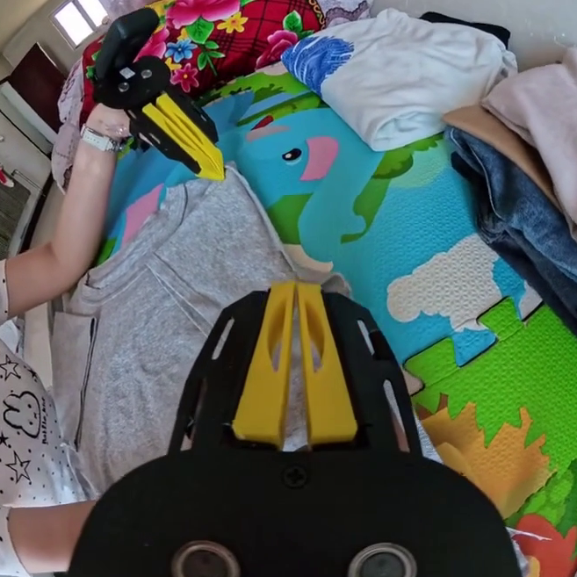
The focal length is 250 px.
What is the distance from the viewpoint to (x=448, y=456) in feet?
0.491

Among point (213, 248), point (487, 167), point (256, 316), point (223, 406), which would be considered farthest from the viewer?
point (213, 248)

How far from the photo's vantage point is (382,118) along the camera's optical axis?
0.247 meters

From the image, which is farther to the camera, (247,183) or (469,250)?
(247,183)

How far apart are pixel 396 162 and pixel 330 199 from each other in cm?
10.5

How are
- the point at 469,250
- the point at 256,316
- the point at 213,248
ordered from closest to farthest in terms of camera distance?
the point at 256,316 → the point at 469,250 → the point at 213,248

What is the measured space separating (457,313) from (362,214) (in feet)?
0.472

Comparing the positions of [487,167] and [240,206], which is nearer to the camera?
[487,167]

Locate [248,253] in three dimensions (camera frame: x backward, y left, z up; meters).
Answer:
(-0.273, 0.044, 0.039)

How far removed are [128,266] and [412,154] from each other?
0.430 m

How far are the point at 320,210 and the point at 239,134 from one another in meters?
0.246

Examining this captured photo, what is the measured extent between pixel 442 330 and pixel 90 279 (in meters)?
0.512

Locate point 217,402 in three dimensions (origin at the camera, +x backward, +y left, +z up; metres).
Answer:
(-0.066, 0.021, -0.033)

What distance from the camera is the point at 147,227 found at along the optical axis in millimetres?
343

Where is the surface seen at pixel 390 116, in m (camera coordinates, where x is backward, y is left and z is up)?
(-0.243, -0.122, 0.209)

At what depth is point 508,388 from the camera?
15.4cm

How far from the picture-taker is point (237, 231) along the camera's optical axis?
29.1 cm

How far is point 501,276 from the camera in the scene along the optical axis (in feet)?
0.631

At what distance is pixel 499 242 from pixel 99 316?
0.524 m

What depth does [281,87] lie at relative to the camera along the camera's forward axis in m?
0.426

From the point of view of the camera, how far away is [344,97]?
282mm

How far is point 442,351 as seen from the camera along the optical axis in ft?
0.609

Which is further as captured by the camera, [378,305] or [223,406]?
[378,305]
